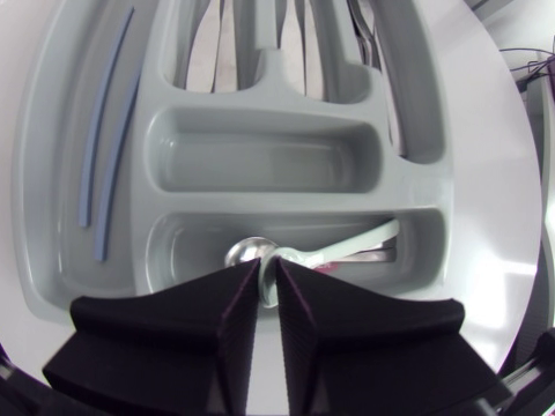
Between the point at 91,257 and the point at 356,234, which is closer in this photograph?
the point at 91,257

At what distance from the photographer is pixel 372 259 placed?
7.15 inches

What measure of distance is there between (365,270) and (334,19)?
196 mm

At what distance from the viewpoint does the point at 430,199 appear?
6.01 inches

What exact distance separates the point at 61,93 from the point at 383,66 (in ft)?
0.832

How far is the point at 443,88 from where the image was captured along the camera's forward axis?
0.154 metres

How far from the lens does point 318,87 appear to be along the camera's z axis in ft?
0.590

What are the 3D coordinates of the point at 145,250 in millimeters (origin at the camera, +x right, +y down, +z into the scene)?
(-63, 21, 113)

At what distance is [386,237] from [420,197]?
0.043m

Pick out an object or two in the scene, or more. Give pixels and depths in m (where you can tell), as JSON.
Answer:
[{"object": "organizer", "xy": [45, 173], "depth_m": 0.113}, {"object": "metal spoon", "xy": [250, 251]}]

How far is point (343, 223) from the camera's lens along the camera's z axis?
0.574 feet

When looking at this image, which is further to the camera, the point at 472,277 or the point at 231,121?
the point at 472,277

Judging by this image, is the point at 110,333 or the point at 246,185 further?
the point at 246,185

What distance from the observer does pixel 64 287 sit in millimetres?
120

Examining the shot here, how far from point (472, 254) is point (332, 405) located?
0.894ft

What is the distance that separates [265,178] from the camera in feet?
0.523

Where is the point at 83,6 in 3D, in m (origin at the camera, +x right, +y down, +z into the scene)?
(-0.142, -0.146, 0.108)

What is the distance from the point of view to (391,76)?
19.3 centimetres
